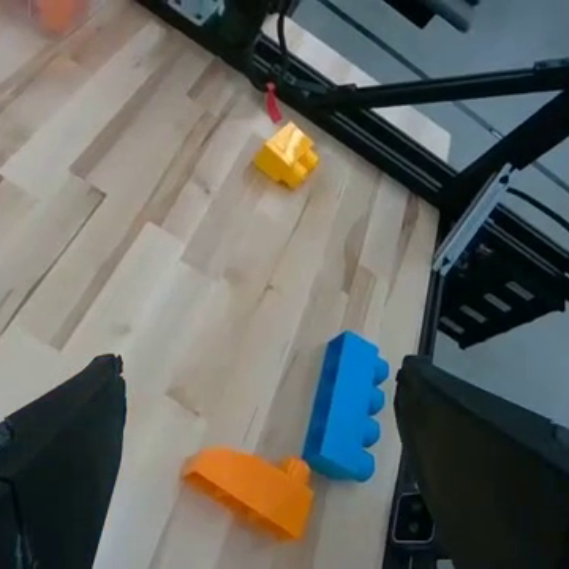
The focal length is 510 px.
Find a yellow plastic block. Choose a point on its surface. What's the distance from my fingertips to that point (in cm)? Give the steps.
Where the fingertips would meet: at (263, 379), depth ≈ 11.0 cm
Yellow plastic block: at (286, 157), depth ≈ 56.4 cm
Ahead = object depth − fingertip depth = 56.4 − 11.0 = 45.4 cm
Right of the fingertips ≈ 6.8 cm
Down from the fingertips ≈ -16.5 cm
Distance = √(ahead² + right² + down²) = √(45.4² + 6.8² + (-16.5)²) = 48.8 cm
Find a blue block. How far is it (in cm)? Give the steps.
Position in the image: (343, 432)
Edges: (335, 478), (360, 337)
Size in pixels = √((360 − 335)² + (478 − 337)²) = 143 px
True size ≈ 13.1 cm
Depth = focal length × true size / size in pixels = 510 × 13.1 / 143 = 46.7 cm
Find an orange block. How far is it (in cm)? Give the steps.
Position in the image: (263, 490)
Edges: (201, 452), (309, 509)
Size in pixels = √((309 − 201)² + (509 − 452)²) = 122 px
True size ≈ 9.3 cm
Depth = focal length × true size / size in pixels = 510 × 9.3 / 122 = 38.9 cm
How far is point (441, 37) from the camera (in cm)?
287.0
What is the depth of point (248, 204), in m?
0.55
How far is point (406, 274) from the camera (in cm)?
60.5
